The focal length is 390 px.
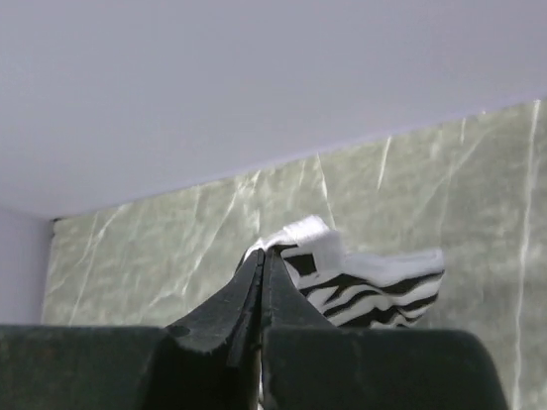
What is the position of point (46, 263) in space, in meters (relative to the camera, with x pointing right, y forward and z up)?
(-0.442, 0.754, -0.115)

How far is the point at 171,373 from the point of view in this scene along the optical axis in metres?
0.04

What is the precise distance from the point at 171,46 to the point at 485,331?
0.37 meters

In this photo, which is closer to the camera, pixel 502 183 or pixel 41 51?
pixel 41 51

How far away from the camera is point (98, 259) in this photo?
2.116ft

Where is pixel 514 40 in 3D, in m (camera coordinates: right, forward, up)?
(0.194, 0.309, 0.133)

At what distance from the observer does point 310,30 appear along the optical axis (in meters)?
0.30

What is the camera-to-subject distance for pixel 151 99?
38.2 centimetres

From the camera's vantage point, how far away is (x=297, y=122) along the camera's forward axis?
1.397 feet

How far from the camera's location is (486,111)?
408mm

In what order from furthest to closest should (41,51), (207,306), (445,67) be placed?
(445,67) > (41,51) > (207,306)

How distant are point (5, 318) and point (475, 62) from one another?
79.8 cm

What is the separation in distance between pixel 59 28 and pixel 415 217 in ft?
1.20

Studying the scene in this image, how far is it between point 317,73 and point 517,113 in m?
0.22

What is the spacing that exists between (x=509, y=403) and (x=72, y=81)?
48.4cm

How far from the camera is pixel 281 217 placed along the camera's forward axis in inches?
19.50

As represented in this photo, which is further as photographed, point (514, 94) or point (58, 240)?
point (58, 240)

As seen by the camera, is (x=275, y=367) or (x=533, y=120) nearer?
(x=275, y=367)

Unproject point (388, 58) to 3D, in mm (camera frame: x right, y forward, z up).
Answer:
(98, 329, 124)

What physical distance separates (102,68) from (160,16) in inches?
3.42

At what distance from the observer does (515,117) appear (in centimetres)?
39.3

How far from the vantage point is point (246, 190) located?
0.53 metres

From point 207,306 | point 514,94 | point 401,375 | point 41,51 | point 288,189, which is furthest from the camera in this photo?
point 288,189
